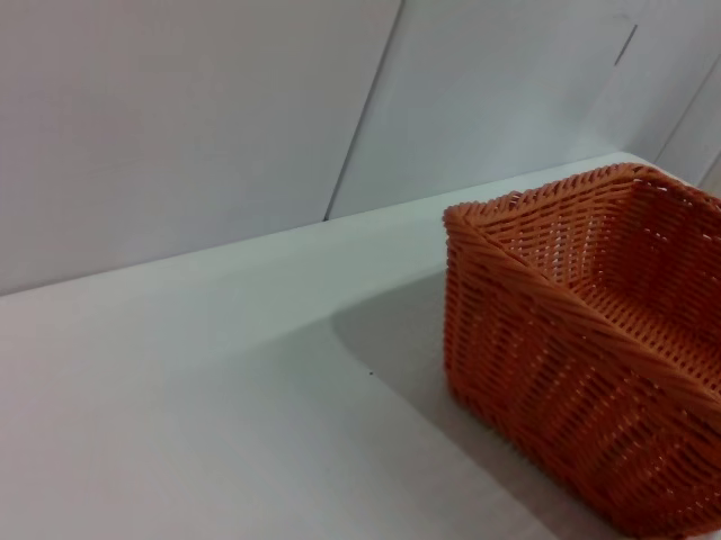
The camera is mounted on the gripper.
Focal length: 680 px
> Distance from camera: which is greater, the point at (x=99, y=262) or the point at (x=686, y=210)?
It would be the point at (x=686, y=210).
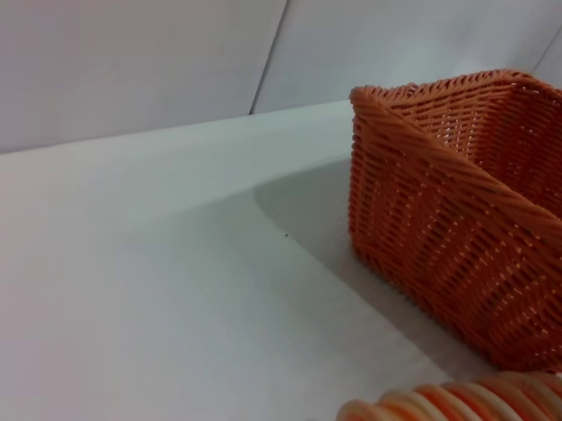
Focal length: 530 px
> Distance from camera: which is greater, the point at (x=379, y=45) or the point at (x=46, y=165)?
It would be the point at (x=379, y=45).
